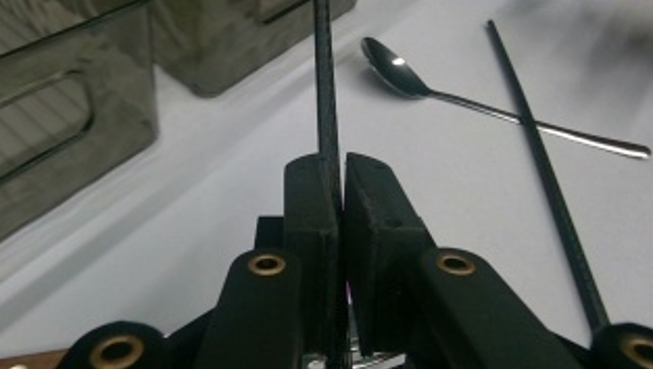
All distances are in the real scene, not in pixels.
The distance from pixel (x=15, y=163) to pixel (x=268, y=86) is 13.1 cm.
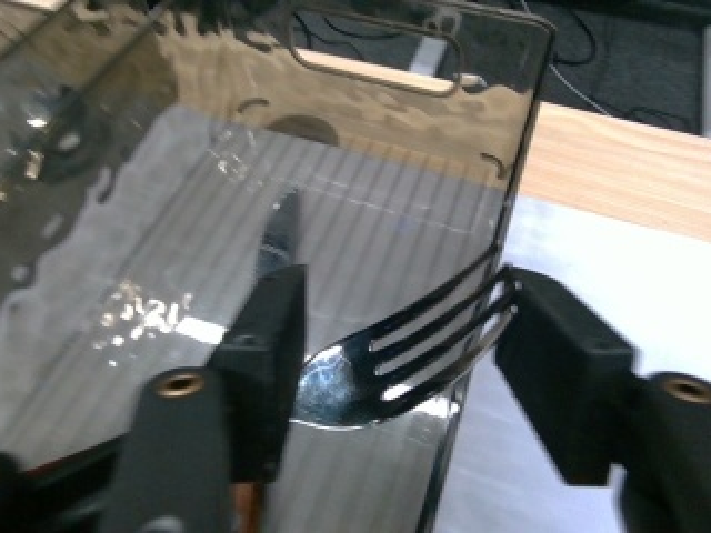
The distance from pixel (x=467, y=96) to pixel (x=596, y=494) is 17.2 cm.
